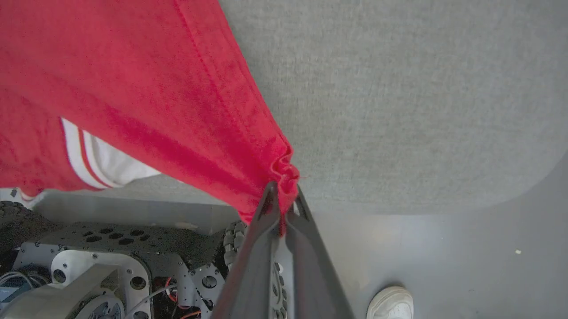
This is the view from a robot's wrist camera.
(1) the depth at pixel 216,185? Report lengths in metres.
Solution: Its depth is about 0.130 metres.
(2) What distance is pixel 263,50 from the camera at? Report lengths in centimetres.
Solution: About 13.0 centimetres from the camera.
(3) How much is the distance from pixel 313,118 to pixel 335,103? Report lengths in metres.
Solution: I'd say 0.017 metres.
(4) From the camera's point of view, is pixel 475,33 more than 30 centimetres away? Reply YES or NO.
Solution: NO
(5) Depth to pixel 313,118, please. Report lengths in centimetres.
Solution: 14.4 centimetres or so.
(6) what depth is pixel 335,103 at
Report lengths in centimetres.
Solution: It's roughly 14.2 centimetres from the lens.
